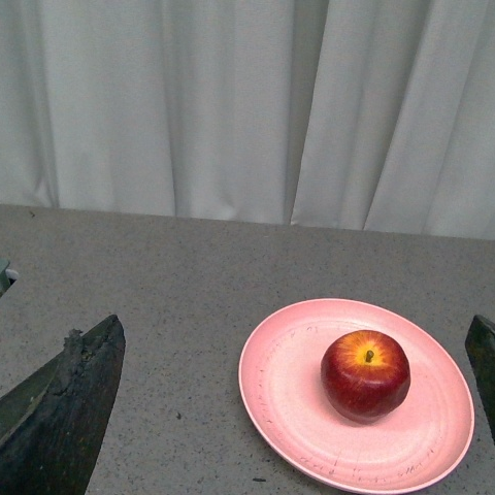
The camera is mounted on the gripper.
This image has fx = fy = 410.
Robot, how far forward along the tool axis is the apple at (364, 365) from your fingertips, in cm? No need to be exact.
About 18cm.
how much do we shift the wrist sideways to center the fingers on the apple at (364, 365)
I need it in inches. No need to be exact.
Right 3in.
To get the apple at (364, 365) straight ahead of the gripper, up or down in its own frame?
Down.
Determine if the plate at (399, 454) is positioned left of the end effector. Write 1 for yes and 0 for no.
0
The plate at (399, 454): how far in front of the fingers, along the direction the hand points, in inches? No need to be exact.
About 6in.
